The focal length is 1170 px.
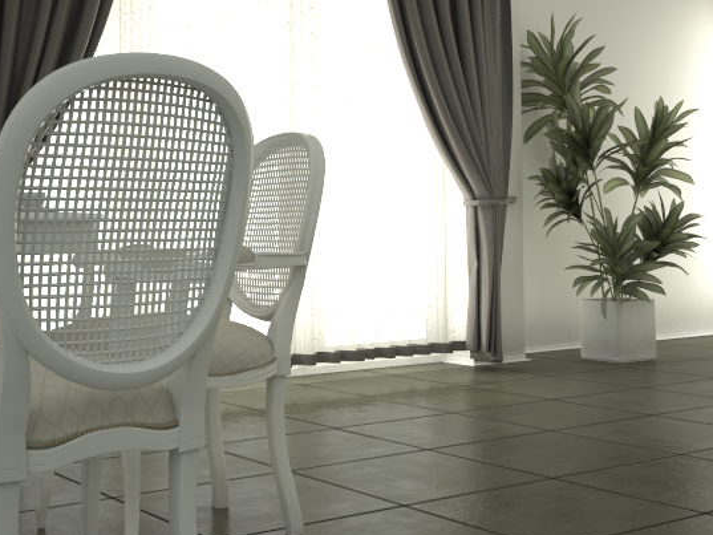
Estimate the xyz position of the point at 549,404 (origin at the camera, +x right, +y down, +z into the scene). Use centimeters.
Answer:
(86, 61, 525)

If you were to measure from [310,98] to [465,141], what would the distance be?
0.91 metres

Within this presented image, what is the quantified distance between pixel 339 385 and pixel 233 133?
4097 millimetres

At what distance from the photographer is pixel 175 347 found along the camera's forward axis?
194cm

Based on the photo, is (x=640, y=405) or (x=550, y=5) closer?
(x=640, y=405)

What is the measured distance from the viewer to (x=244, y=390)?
5802 mm

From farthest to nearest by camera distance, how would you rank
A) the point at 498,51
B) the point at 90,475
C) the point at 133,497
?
the point at 498,51 > the point at 133,497 > the point at 90,475

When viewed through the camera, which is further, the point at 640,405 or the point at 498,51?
the point at 498,51

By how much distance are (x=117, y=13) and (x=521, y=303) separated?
297 centimetres

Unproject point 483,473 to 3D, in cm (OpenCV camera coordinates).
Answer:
(41, 66, 380)

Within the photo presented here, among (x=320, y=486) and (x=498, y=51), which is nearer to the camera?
(x=320, y=486)

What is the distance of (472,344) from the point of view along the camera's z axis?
6436 millimetres

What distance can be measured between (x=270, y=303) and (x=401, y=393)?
2.55 metres

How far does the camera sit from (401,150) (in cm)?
640

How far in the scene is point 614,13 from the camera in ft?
25.7

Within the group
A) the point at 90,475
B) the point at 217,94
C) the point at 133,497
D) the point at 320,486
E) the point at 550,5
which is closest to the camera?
the point at 217,94

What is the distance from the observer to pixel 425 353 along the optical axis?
642 cm

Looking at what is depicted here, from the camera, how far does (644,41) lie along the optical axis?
8.02 meters

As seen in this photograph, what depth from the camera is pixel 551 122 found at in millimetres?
7330

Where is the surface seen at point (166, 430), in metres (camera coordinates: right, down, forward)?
(-0.32, 0.27, 1.99)

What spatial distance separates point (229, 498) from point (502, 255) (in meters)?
3.69

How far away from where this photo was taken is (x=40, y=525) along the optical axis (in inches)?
124

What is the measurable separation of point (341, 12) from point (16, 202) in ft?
15.3
